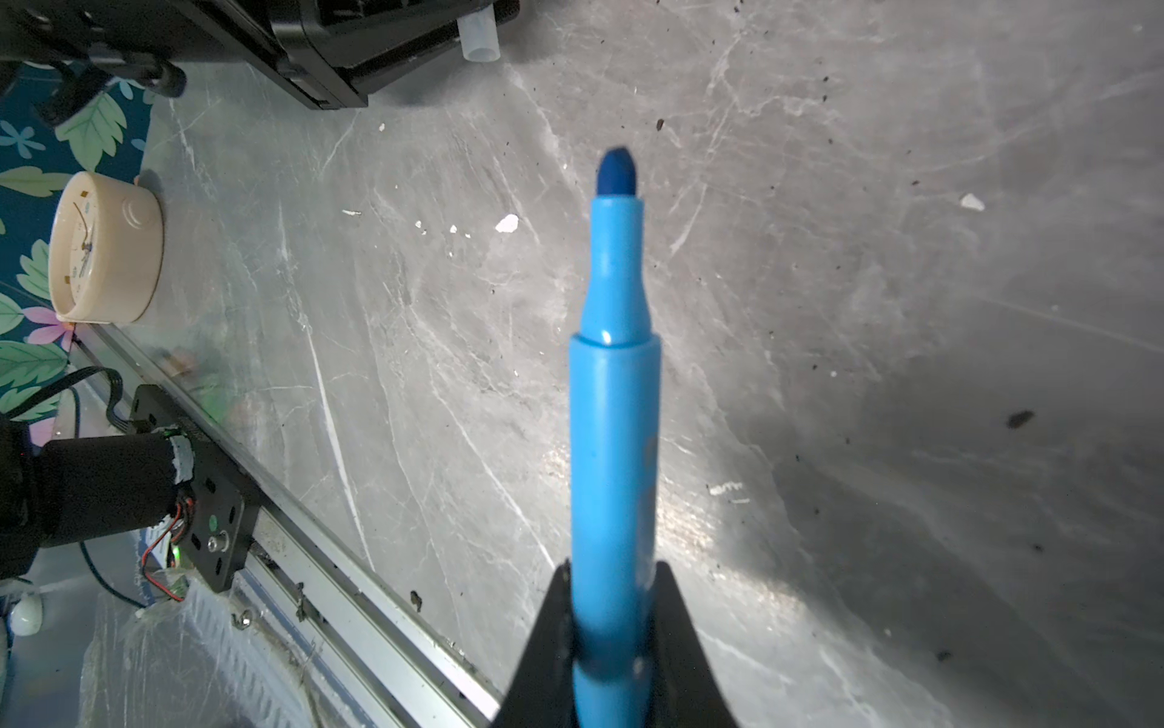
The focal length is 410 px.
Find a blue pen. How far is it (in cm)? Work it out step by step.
Pixel: (614, 390)
Opposite edges: (570, 437), (658, 437)
Size in pixels = 658 - 570 = 88 px
Real size ≈ 1.3 cm
Depth = focal length * real size / size in pixels = 410 * 1.3 / 88 = 6.1 cm
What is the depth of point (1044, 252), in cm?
11.5
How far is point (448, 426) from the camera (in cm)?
20.7
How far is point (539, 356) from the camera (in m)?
0.185
